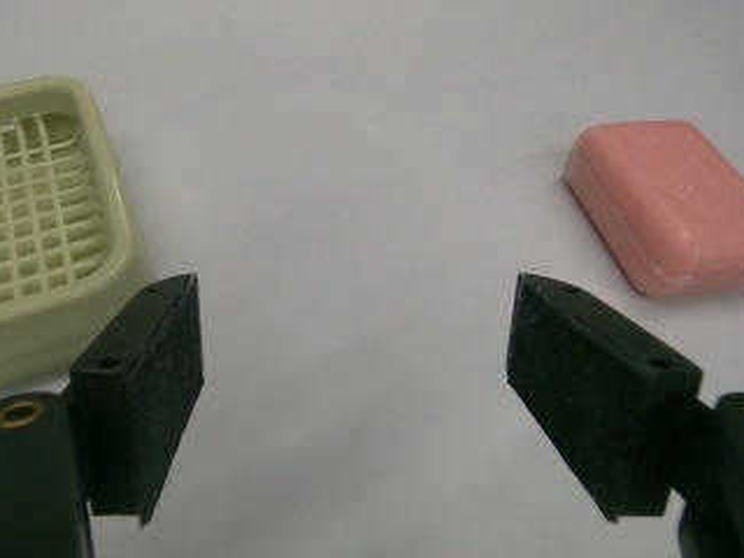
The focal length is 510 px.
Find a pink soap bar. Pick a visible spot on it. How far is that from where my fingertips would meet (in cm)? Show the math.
Where the fingertips would meet: pixel (345, 312), depth ≈ 11.4 cm
Pink soap bar: pixel (700, 238), depth ≈ 17.7 cm
Forward = object depth − fingertip depth = 17.7 − 11.4 = 6.3 cm
Right of the fingertips ≈ 13.1 cm
Down from the fingertips ≈ -2.2 cm
Distance = √(forward² + right² + down²) = √(6.3² + 13.1² + (-2.2)²) = 14.7 cm
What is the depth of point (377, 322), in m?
0.18
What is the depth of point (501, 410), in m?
0.17
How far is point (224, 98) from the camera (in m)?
0.26
